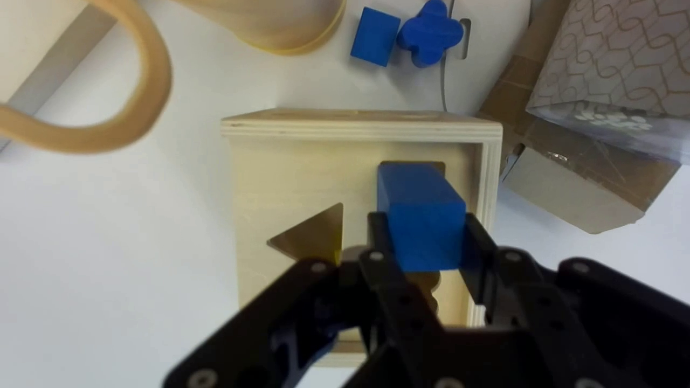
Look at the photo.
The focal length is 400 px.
**Question:** Would the blue clover-shaped block at x=431, y=32 need a longer hook than the blue rectangular block at x=416, y=186 to pull it in to the camera?
Options: yes | no
**Answer:** yes

**Question:** If you spun the picture half a turn, which of the small blue block at x=375, y=37 or the blue rectangular block at x=416, y=186 would sit higher in the frame?
Options: the small blue block | the blue rectangular block
**Answer:** the blue rectangular block

**Question:** Would an on-camera flash light the blue rectangular block at x=416, y=186 less strongly than the blue clover-shaped block at x=431, y=32?
Options: no | yes
**Answer:** no

**Question:** Scanning the photo from its left edge to its right, does the centre come before or after the tissue box at x=620, y=59?
Options: after | before
**Answer:** before

**Question:** What sign is the tissue box at x=620, y=59's horizontal offset from centre if leftward counts as positive, positive or negative?
Options: positive | negative
**Answer:** negative

